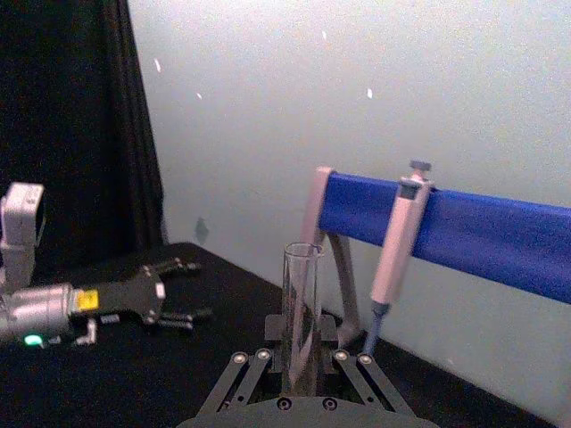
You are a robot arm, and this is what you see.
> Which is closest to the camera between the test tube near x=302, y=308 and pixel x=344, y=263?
the test tube near x=302, y=308
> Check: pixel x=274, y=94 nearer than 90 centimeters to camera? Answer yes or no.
yes
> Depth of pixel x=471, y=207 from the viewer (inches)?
11.9 inches
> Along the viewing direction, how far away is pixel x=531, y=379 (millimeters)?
402 millimeters
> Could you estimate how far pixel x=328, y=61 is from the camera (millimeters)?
511 millimeters
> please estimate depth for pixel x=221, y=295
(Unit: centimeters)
67.2 centimeters
